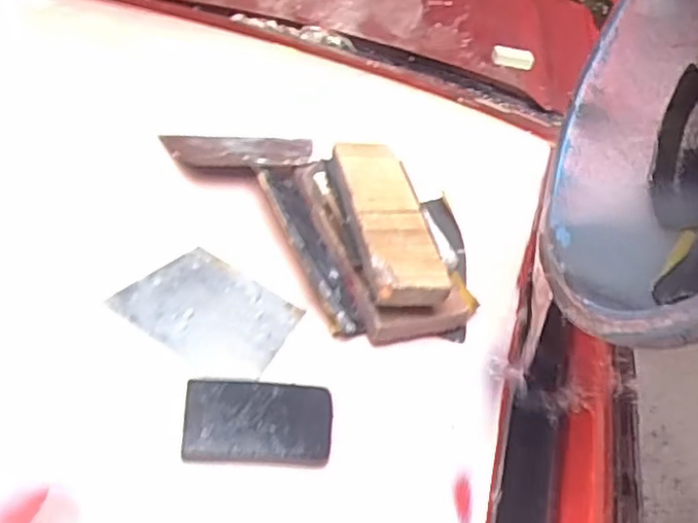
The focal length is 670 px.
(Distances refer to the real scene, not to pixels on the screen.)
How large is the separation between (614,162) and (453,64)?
1.446 m

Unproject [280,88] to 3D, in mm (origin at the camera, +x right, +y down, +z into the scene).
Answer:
(-89, -225, 868)

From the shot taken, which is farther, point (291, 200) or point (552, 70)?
point (552, 70)

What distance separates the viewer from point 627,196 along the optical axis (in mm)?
403

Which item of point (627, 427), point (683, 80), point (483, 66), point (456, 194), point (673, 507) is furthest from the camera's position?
point (673, 507)

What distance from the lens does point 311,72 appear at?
2.842 ft

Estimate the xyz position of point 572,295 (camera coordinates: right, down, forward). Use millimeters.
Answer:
(110, 17, 329)

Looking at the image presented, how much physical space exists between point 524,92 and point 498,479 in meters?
1.481

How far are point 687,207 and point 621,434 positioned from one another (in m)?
0.210

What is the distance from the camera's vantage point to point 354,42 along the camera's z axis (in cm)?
183.1

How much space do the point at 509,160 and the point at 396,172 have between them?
13.85 inches

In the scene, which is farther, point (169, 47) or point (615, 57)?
point (169, 47)

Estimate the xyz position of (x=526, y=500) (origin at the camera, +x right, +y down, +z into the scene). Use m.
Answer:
(0.110, 0.148, 0.413)

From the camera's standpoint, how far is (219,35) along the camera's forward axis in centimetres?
88.8

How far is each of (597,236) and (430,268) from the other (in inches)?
4.37

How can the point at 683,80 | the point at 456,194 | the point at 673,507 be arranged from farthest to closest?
the point at 673,507, the point at 456,194, the point at 683,80

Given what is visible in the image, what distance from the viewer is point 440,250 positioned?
48.5 cm

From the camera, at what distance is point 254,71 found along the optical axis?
872 mm

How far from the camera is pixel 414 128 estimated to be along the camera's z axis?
83.7 cm

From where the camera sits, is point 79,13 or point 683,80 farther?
point 79,13

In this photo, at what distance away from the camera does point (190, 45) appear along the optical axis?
884 mm

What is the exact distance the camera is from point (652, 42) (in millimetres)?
400
